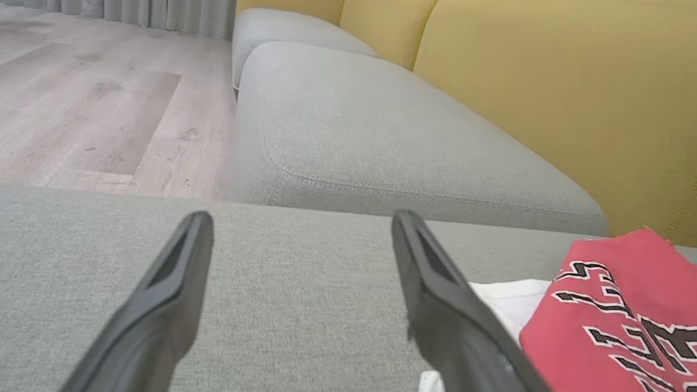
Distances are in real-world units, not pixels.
Measured point to point, the point at (x=531, y=37) and the point at (x=567, y=122) are 26 centimeters apart.
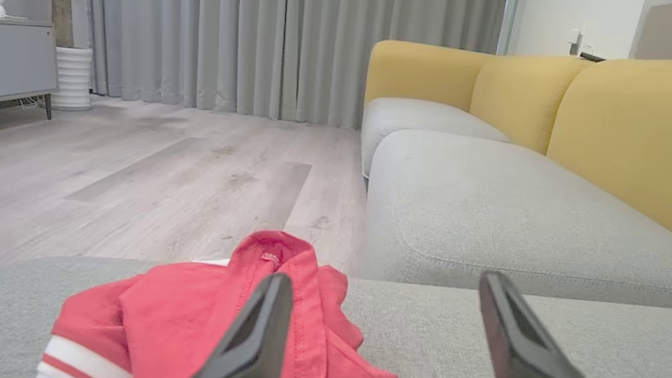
Measured point to point, the point at (x=48, y=62) and the point at (x=143, y=43) are 107 centimeters apart.
